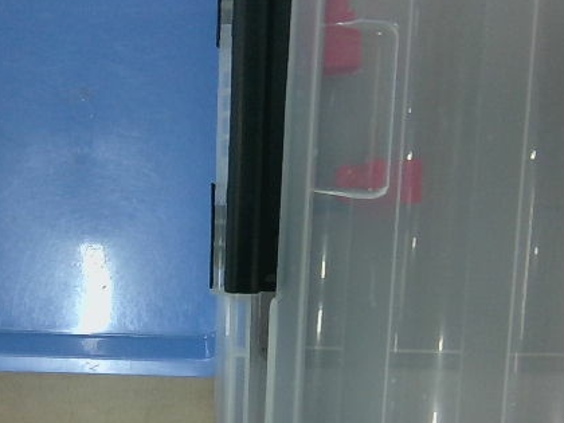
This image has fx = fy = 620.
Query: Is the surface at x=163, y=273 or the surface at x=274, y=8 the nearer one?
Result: the surface at x=274, y=8
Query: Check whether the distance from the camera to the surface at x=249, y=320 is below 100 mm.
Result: no
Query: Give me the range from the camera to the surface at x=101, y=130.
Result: 462 mm
